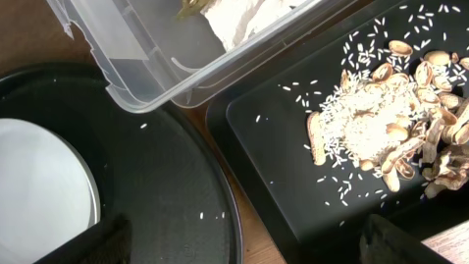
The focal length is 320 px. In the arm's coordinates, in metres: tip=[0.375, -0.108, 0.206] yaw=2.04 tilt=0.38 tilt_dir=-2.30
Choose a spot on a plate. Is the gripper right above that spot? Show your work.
Plate: pixel (19, 196)
Spot straight below the gripper: (277, 133)
Gap right in the image ≈ -0.284 m
Gap up in the image ≈ -0.079 m
Image right, in the arm's axes = (cos(yaw), sin(yaw)) = (cos(2.04), sin(2.04)) = (-0.452, 0.892)
Image up, in the arm's axes = (-sin(yaw), cos(yaw)) = (-0.892, -0.452)
Move = gap right · image right + gap up · image up = -0.284 · (-0.452, 0.892) + (-0.079) · (-0.892, -0.452) = (0.199, -0.218) m
New position = tip + move = (0.375, -0.108) + (0.199, -0.218) = (0.574, -0.326) m
Length of the move = √(0.199² + (-0.218)²) = 0.295 m
Lined up (within 0.02 m)? 0.295 ≥ 0.02, so no
